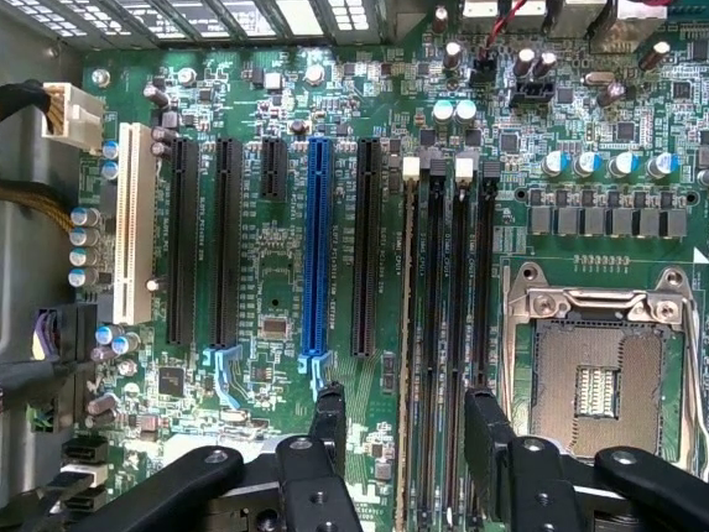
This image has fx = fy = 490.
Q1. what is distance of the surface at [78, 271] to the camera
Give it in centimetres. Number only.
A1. 21.8

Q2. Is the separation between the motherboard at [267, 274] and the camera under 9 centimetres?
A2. no

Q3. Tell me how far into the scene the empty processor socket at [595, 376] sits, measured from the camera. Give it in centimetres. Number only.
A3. 19.4

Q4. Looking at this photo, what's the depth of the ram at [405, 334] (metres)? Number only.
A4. 0.203

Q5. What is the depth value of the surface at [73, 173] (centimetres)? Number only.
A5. 22.7

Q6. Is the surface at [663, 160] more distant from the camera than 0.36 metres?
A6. no

